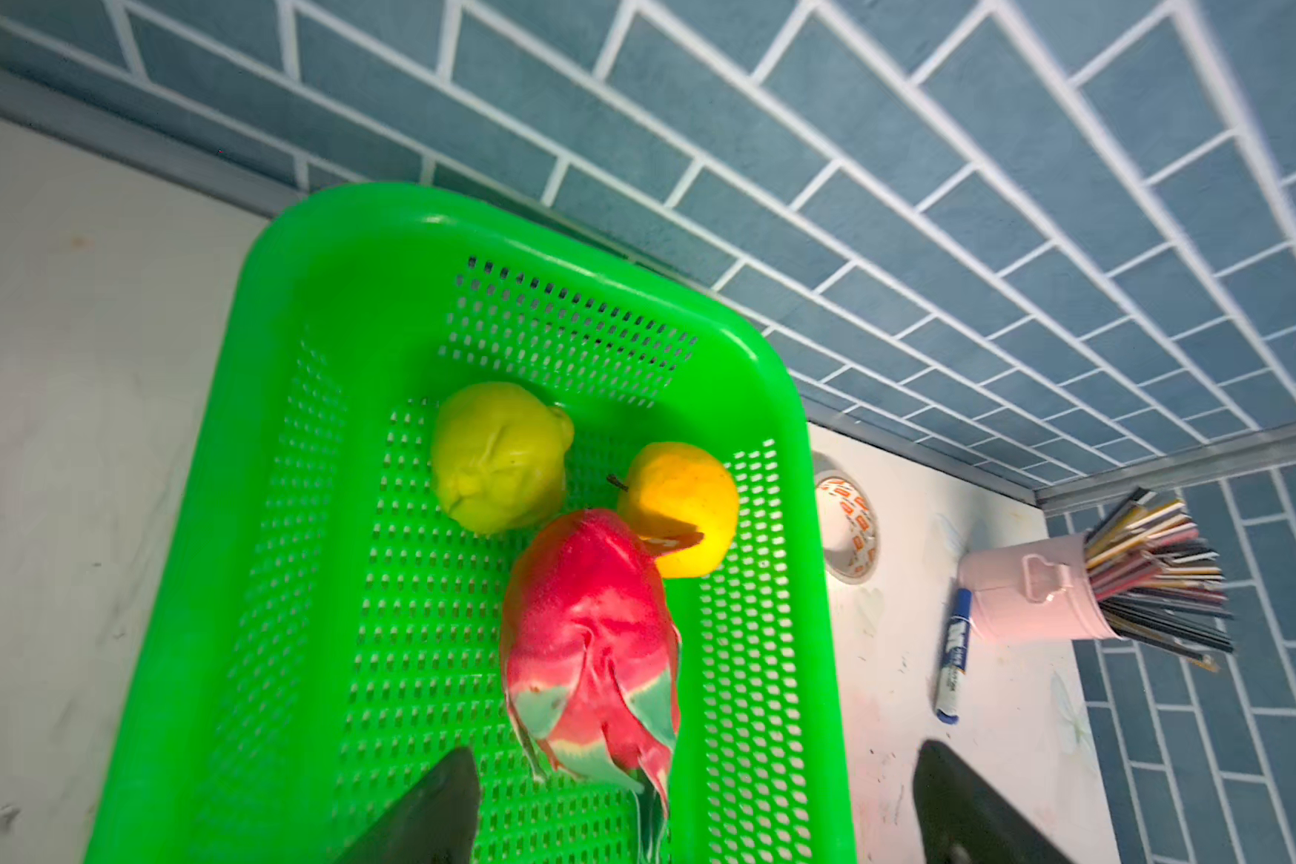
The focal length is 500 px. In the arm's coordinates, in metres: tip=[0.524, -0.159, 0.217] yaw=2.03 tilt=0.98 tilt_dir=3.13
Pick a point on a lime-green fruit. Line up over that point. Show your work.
Lime-green fruit: pixel (498, 454)
Going straight down, the gripper lands at: (459, 718)
Offset right in the picture ≈ -0.013 m, after correcting for the viewing angle (in raw pixels, the point is right of the landing spot)
Offset up in the picture ≈ 0.106 m
Picture right, in the arm's axes = (cos(yaw), sin(yaw)) = (cos(2.03), sin(2.03)) = (-0.443, 0.896)
Picture up, in the arm's axes = (-sin(yaw), cos(yaw)) = (-0.896, -0.443)
Move = offset right · picture right + offset up · picture up = -0.013 · (-0.443, 0.896) + 0.106 · (-0.896, -0.443) = (-0.089, -0.059) m
Target = tip + move = (0.524, -0.159) + (-0.089, -0.059) = (0.435, -0.218) m
Length of the move = √((-0.089)² + (-0.059)²) = 0.107 m
Lined up before moving (within 0.02 m)? 0.107 ≥ 0.02, so no
